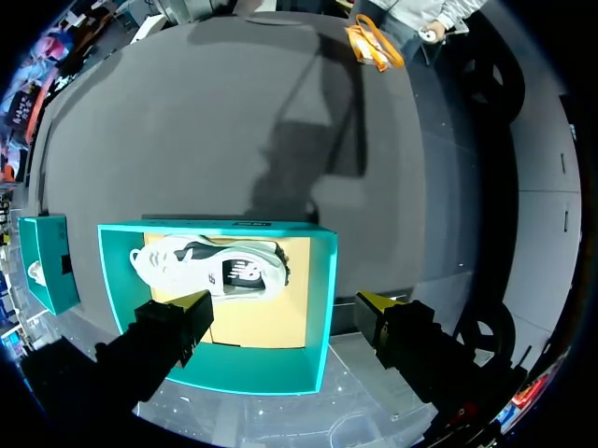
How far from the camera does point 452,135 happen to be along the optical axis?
1.327ft

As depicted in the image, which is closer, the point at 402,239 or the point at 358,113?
the point at 358,113

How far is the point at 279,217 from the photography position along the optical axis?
368 mm

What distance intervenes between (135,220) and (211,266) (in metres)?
0.26

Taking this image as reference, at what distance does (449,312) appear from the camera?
18.64 inches

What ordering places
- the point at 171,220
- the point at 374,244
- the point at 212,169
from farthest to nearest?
1. the point at 374,244
2. the point at 212,169
3. the point at 171,220

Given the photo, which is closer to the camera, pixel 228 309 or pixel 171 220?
pixel 171 220

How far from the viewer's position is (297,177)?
0.37 meters

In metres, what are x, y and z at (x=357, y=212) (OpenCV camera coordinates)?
(0.129, -0.022, 0.382)

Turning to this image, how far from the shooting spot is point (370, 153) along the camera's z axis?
375 millimetres

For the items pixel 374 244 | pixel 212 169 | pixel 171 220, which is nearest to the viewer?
pixel 171 220

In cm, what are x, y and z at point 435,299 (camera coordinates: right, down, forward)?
(44.2, 23.4, 46.0)

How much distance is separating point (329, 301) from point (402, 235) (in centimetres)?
26.0

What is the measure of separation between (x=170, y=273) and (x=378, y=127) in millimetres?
501

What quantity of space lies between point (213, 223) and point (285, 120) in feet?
0.79

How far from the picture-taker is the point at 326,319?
25.0cm

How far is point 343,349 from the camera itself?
0.33 m

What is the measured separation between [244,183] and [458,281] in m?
0.71

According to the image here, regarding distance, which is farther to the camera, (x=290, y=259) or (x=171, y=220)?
(x=290, y=259)

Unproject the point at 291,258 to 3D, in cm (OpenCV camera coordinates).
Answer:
(-0.2, 6.6, 37.4)

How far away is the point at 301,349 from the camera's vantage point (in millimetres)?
382

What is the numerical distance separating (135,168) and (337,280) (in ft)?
1.69

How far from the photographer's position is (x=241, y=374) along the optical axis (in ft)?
0.96
